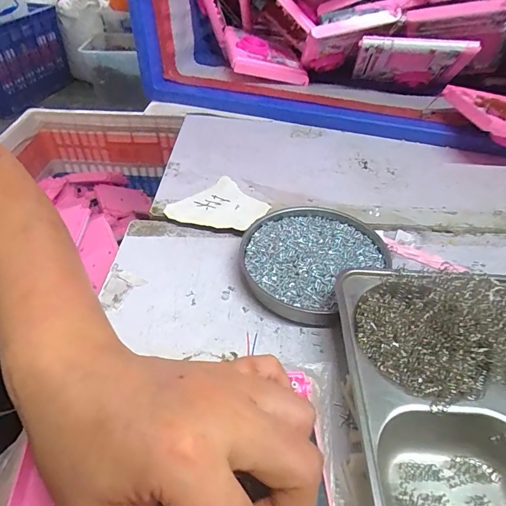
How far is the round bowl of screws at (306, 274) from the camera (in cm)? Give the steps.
Endpoints: (240, 266), (392, 266)
Real span ~ 14.5 cm
Apparent span = 392 - 240 = 152 px
Focal length ~ 390 px
Depth = focal length * real span / apparent span = 390 * 14.5 / 152 = 37.2 cm
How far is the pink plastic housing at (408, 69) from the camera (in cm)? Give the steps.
Endpoints: (358, 45), (480, 50)
Real span ~ 19.1 cm
Apparent span = sqrt((480 - 358)**2 + (50 - 45)**2) = 122 px
Depth = focal length * real span / apparent span = 390 * 19.1 / 122 = 61.1 cm
